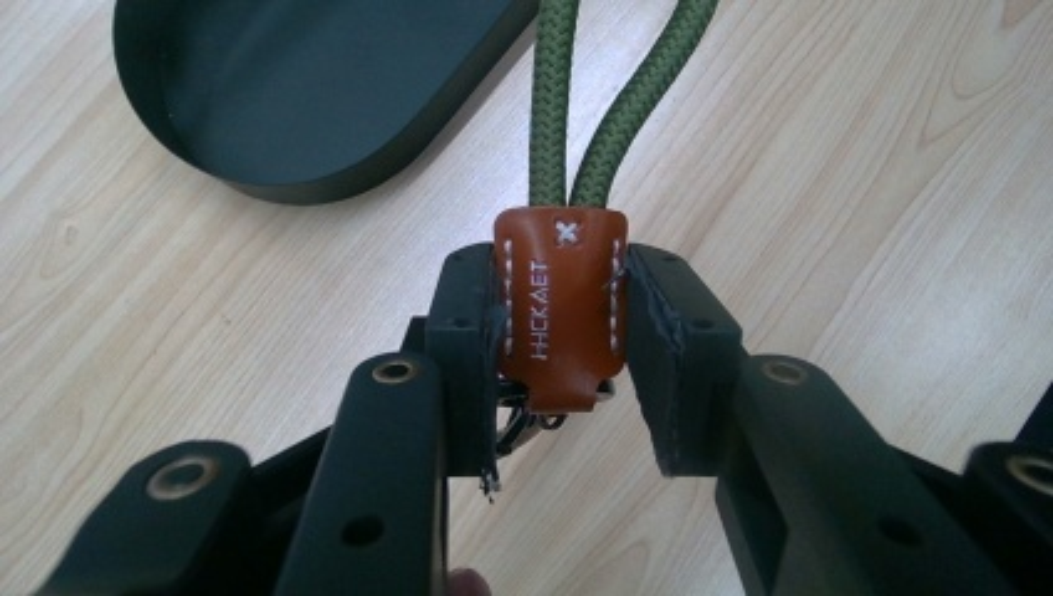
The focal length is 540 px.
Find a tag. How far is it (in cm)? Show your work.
Position in the image: (557, 242)
Endpoints: (561, 207), (561, 413)
Apparent span = 413 - 207 = 206 px
Real span ≈ 3.6 cm
Distance = focal length * real span / apparent span = 540 * 3.6 / 206 = 9.4 cm
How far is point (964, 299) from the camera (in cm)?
23.6
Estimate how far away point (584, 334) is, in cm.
9.4
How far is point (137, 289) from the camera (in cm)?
25.4
